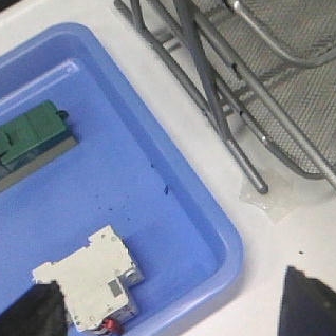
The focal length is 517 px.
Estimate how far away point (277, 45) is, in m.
0.30
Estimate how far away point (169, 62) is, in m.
0.49
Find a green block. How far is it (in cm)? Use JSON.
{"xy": [7, 153], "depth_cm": 47.0}
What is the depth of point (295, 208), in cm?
43.2
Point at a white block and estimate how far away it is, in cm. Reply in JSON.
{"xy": [92, 279], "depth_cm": 39.6}
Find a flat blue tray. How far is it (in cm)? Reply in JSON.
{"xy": [219, 243], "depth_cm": 40.6}
